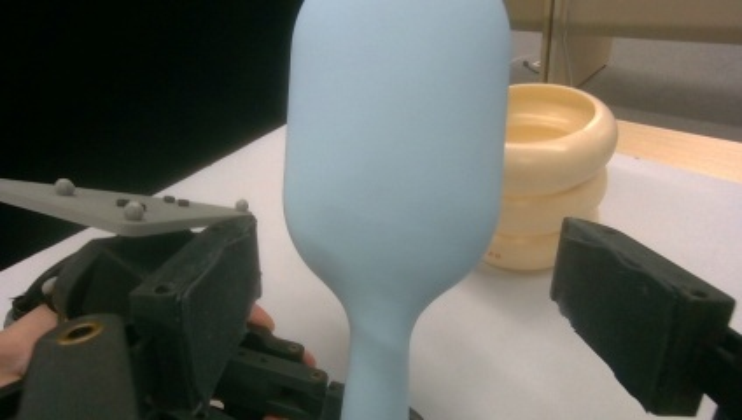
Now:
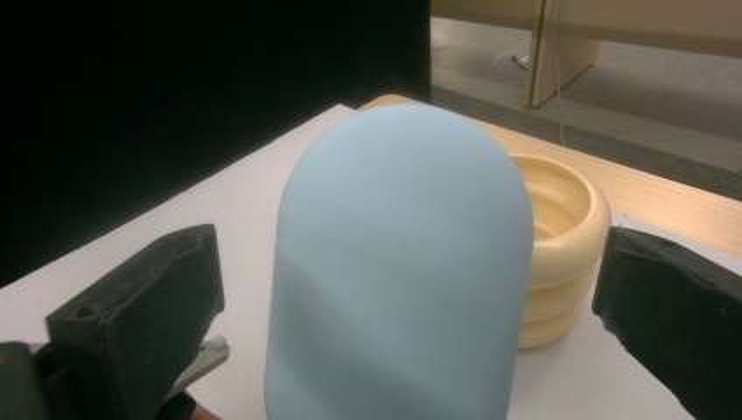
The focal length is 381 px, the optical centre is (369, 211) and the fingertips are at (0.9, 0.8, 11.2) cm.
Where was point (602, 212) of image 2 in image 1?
[610, 124]
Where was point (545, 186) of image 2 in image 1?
[549, 115]
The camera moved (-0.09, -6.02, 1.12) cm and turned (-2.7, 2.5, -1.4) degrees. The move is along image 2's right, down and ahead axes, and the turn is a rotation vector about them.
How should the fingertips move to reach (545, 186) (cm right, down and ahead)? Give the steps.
Match in image 1: (549, 115)
Lens distortion: small
With the camera's turn undone = (549, 115) rotated by (2.7, -2.5, 1.4) degrees = (534, 102)
Disparity in y = 102 - 186 = -84 px
Pixels from centre = 102 - 211 = -109 px
Depth = (focal length · move down - pixels from centre · move ahead) / disparity = (381 · (-6.02) - (-109) · 1.12) / (-84) = (-2293.62 - (-122.08)) / (-84) = -2171.54 / (-84) = 25.9 cm
Right of the camera = (x - centre x) · depth / focal length = (545 - 369) · 25.9 / 381 = 12.0 cm
Down from the camera = (y - centre y) · depth / focal length = (186 - 211) · 25.9 / 381 = -1.7 cm
From the fingertips = (right, down, depth) - fingertips = (12.0, -1.7, 25.9) - (0.9, 0.8, 11.2) = (11.1, -2.5, 14.7) cm
If I closed now, would that point be between the fingertips? no
